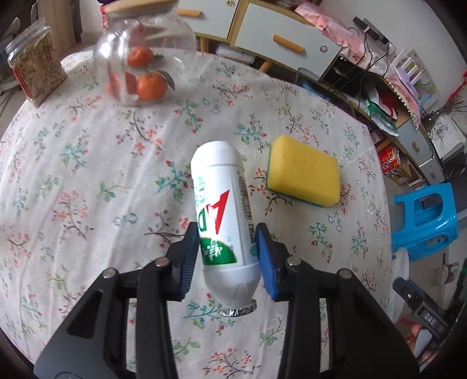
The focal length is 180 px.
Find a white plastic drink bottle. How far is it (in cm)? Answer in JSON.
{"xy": [232, 271], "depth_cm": 9.0}
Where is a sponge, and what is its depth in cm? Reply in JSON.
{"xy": [300, 171], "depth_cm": 17.2}
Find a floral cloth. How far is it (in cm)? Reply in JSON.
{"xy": [96, 184], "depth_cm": 14.2}
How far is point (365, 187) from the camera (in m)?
0.24
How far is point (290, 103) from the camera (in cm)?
25.6
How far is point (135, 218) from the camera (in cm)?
14.1
